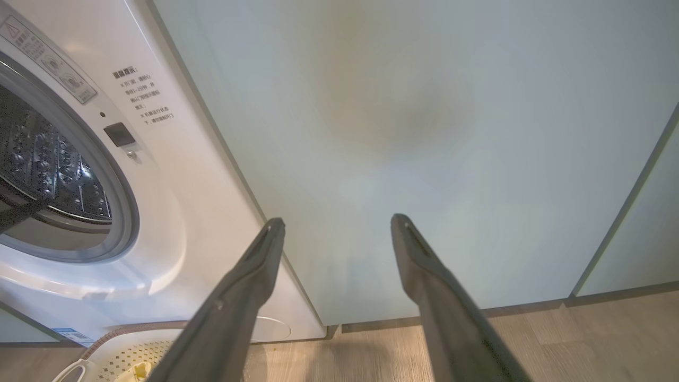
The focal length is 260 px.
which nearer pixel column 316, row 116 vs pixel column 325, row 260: Pixel column 316, row 116.
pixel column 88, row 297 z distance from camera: 16.5 inches.
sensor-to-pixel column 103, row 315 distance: 17.8 inches.
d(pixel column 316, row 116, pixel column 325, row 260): 7.9 inches.
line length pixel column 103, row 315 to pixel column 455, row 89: 26.1 inches.
